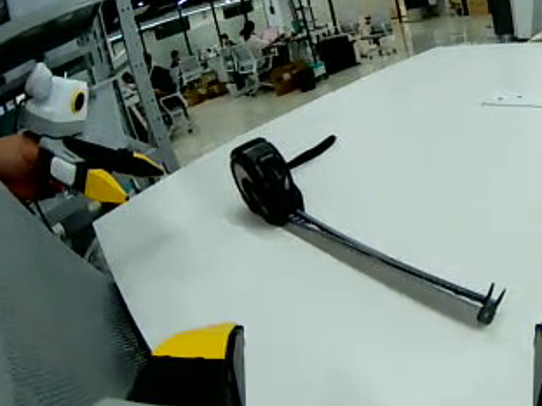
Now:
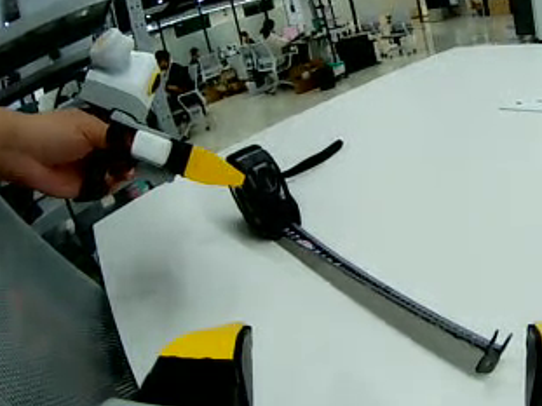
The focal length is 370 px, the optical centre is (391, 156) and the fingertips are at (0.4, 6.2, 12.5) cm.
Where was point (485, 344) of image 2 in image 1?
[483, 298]
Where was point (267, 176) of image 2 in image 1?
[274, 166]
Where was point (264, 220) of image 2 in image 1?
[269, 208]
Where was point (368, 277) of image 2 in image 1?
[373, 254]
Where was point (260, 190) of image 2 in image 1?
[267, 180]
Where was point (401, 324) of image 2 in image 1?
[405, 291]
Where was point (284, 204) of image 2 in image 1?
[288, 193]
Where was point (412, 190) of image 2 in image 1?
[405, 178]
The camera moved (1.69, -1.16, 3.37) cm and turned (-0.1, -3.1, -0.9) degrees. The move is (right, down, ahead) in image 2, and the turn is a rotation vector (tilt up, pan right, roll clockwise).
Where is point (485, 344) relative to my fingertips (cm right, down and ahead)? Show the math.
Match in image 1: (483, 298)
Lens distortion: too large to triangulate
Depth by eye: about 17.4 cm
Right of the camera: about 5.0 cm
Down from the camera: about 10.0 cm
Offset = (right, down, depth) - fingertips = (5.0, 10.0, 17.4) - (0.4, 6.2, 12.5) = (4.6, 3.8, 4.9) cm
Would the fingertips close on that exact spot? no
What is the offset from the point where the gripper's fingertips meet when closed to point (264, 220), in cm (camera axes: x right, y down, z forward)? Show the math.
Match in image 1: (269, 208)
Lens distortion: too large to triangulate
Depth by eye: about 34.2 cm
Right of the camera: about -12.4 cm
Down from the camera: about 6.3 cm
Offset = (right, down, depth) - fingertips = (-12.4, 6.3, 34.2) - (0.4, 6.2, 12.5) = (-12.8, 0.1, 21.7) cm
Would the fingertips close on that exact spot? no
